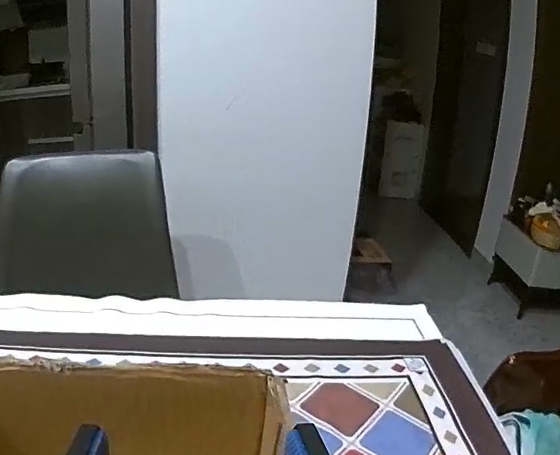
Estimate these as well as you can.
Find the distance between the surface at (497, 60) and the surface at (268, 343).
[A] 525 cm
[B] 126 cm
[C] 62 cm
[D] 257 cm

[D]

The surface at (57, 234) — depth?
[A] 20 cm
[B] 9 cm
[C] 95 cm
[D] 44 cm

[C]

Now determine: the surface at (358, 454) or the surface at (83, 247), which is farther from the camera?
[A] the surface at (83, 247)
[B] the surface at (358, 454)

[A]

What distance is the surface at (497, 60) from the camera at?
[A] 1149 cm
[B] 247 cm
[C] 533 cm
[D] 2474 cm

[B]

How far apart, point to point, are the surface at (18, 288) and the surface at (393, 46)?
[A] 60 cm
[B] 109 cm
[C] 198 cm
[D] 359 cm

[D]

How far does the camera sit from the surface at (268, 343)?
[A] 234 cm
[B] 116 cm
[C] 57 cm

[C]

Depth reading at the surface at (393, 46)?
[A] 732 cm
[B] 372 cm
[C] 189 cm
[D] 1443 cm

[B]

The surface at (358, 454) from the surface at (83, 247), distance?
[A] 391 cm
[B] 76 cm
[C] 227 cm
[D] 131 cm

[B]

